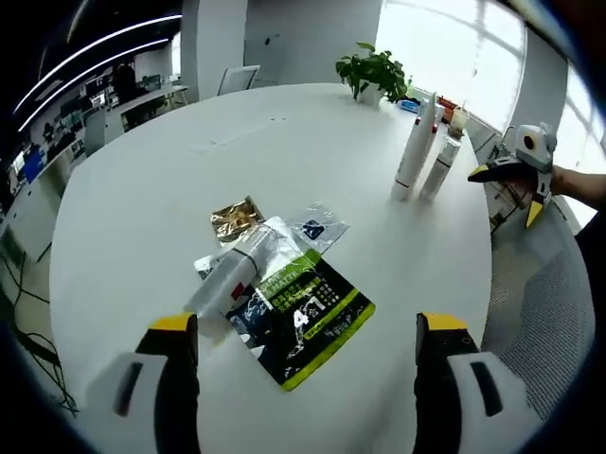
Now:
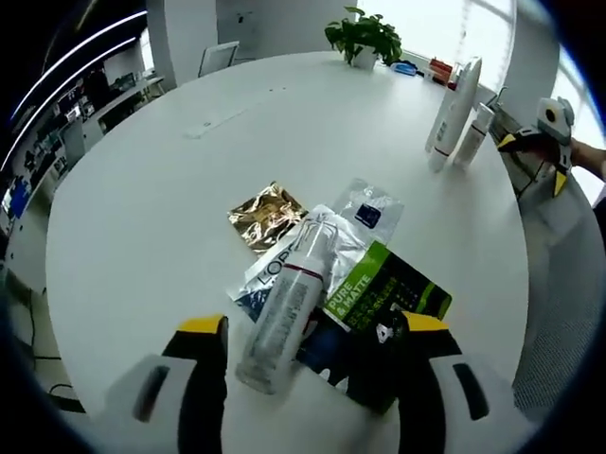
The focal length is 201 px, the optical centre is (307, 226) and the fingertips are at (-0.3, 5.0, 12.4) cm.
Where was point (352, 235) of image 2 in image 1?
[293, 242]
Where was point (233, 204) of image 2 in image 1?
[214, 209]
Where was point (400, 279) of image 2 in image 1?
[324, 280]
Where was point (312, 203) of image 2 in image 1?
[272, 215]
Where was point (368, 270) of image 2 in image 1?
[298, 268]
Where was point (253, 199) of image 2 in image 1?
[230, 207]
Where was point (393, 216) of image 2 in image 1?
[336, 232]
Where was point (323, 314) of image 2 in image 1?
[254, 292]
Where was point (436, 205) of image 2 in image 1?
[384, 229]
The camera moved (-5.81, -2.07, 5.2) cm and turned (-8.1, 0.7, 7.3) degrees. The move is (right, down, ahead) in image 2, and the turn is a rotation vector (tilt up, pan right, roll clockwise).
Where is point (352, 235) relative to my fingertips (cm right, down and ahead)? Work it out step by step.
Same point in image 1: (293, 242)
Lens distortion: small
With the camera's turn undone = (293, 242) rotated by (8.1, -0.7, -7.3) degrees = (291, 215)
Disparity in x = 291 - 352 = -61 px
Pixels from centre = 291 - 307 = -16 px
Depth = (focal length × move right - pixels from centre × move ahead) / disparity = (201 × (-5.81) - (-16) × 5.2) / (-61) = (-1167.81 - (-83.2)) / (-61) = -1084.61 / (-61) = 17.8 cm
Right of the camera = (x - centre x) × depth / focal length = (352 - 307) × 17.8 / 201 = 4.0 cm
Down from the camera = (y - centre y) × depth / focal length = (235 - 226) × 17.8 / 201 = 0.8 cm
From the fingertips = (right, down, depth) - fingertips = (4.0, 0.8, 17.8) - (-0.3, 5.0, 12.4) = (4.3, -4.2, 5.4) cm
Between the fingers? no
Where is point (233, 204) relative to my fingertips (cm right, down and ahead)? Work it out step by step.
Same point in image 1: (214, 209)
Lens distortion: too large to triangulate
Depth by eye ≈ 19.8 cm
Right of the camera ≈ -7.7 cm
Down from the camera ≈ -2.3 cm
From the fingertips = (right, down, depth) - fingertips = (-7.7, -2.3, 19.8) - (-0.3, 5.0, 12.4) = (-7.4, -7.3, 7.4) cm
Between the fingers? no
